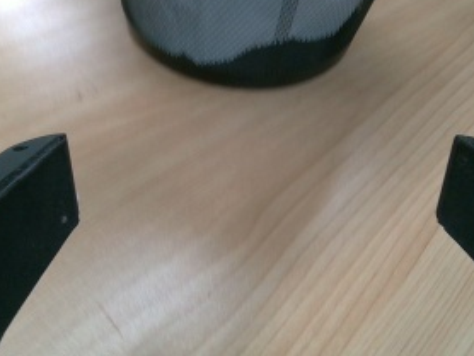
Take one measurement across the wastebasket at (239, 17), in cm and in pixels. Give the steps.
True span ≈ 16.4 cm
Edges: (127, 17), (364, 17)
Span in pixels = 364 − 127 = 237 px
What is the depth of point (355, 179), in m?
0.223
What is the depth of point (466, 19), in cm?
34.9
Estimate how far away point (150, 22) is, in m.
0.244
